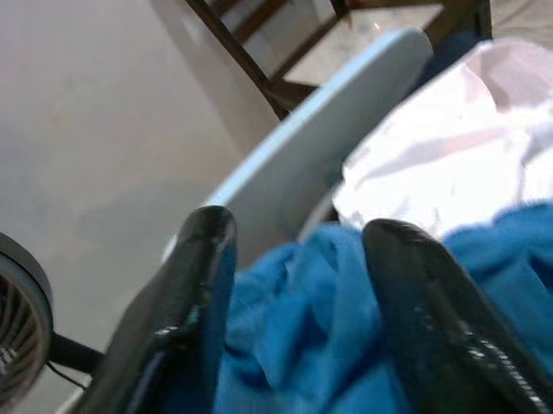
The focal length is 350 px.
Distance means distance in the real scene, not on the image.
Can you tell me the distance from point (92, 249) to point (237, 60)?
0.601 metres

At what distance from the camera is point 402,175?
10.22 inches

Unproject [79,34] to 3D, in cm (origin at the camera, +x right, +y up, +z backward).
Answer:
(-44.5, 38.1, -76.6)

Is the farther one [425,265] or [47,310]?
[47,310]

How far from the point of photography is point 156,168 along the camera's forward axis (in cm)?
90.9

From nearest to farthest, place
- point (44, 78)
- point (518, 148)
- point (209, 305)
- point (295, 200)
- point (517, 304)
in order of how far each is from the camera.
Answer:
point (209, 305), point (517, 304), point (518, 148), point (295, 200), point (44, 78)

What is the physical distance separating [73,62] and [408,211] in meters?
0.838

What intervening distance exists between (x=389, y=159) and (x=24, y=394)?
46.2cm

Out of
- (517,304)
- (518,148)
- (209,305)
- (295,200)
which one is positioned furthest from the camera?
(295,200)

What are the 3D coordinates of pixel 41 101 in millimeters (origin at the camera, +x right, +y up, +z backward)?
(-533, 235, -773)

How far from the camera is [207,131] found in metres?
0.951

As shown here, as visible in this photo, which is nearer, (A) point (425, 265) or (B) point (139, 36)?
(A) point (425, 265)

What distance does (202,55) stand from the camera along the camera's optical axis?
2.867 ft

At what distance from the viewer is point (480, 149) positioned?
0.235 m

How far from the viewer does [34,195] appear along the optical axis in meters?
0.796

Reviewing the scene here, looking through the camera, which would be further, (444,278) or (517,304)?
(517,304)

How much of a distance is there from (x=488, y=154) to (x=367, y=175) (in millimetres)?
83

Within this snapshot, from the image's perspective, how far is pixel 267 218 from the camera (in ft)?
1.132

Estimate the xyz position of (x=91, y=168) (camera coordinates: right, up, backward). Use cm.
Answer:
(-45.3, 9.0, -83.2)

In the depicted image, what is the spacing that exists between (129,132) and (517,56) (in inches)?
31.70

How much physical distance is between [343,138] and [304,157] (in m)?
0.049

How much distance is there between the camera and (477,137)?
0.806ft

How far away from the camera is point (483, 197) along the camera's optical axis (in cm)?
20.1
